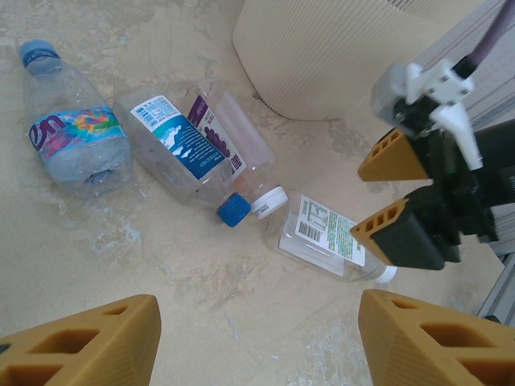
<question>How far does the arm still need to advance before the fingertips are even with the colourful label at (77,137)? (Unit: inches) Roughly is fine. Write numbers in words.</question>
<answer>seven inches</answer>
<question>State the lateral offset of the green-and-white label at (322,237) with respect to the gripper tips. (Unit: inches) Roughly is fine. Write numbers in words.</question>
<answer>three inches to the right</answer>
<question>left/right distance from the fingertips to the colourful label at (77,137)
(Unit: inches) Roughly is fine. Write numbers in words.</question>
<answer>six inches to the left</answer>
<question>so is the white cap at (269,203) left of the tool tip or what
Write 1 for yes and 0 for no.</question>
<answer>0</answer>
